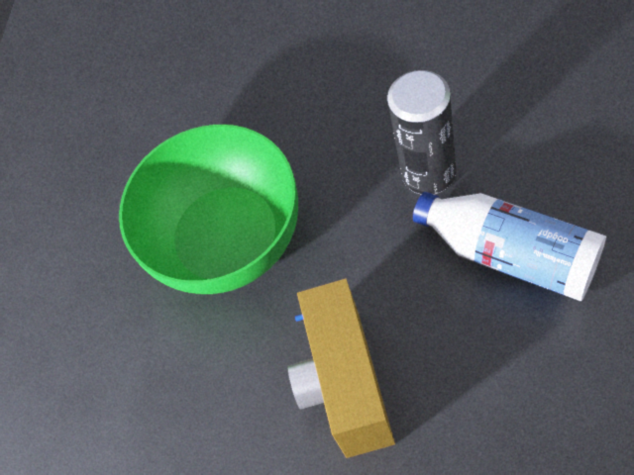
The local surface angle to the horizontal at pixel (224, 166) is 50°.
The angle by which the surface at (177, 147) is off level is 85°.
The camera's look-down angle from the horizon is 61°.
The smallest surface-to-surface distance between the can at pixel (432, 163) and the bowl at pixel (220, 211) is 9.8 centimetres.
